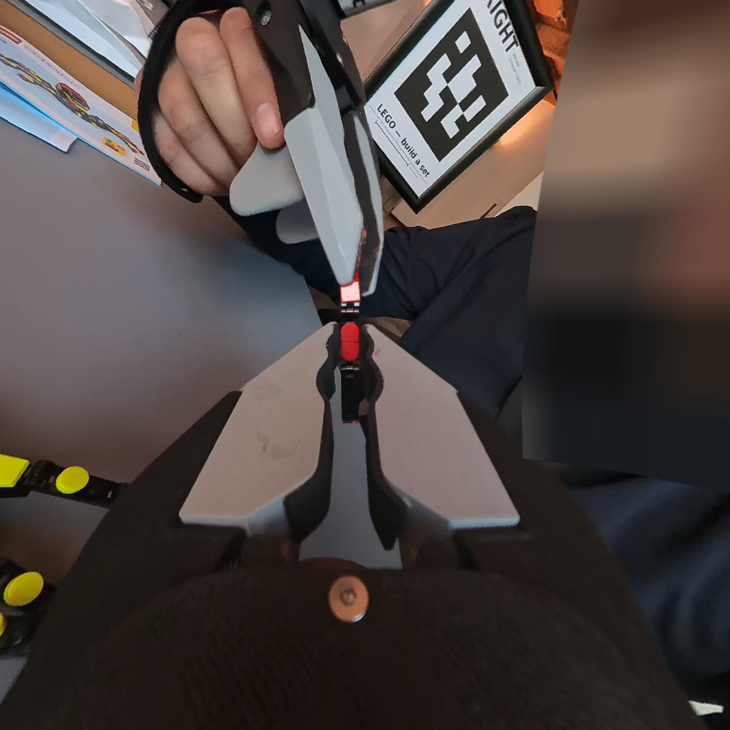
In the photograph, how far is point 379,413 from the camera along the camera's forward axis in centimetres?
8.9

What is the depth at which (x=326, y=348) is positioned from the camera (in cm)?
11.2

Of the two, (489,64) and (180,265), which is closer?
(180,265)

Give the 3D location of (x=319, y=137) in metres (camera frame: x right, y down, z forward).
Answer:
(-0.018, -0.086, 0.128)

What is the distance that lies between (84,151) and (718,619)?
0.529 metres

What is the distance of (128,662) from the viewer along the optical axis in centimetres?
4.3

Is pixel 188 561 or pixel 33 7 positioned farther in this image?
pixel 33 7

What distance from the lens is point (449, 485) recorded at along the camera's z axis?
7.2 centimetres

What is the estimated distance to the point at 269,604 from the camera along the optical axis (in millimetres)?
49

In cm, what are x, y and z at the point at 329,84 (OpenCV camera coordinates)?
(-1.6, -12.3, 14.9)

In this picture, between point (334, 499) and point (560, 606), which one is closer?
point (560, 606)

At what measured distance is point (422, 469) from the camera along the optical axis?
0.245 ft

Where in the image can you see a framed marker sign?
(461, 86)

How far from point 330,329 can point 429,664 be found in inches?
3.73

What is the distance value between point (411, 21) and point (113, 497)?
16.481ft

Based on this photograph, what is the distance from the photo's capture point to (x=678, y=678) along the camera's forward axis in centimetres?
23.6

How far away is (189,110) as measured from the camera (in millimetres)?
162

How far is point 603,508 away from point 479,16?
0.697 meters

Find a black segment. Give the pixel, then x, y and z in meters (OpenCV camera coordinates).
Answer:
(350, 397), at (-0.006, 0.013, 0.133)

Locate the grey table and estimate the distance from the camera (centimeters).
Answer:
(75, 281), 17.8 centimeters
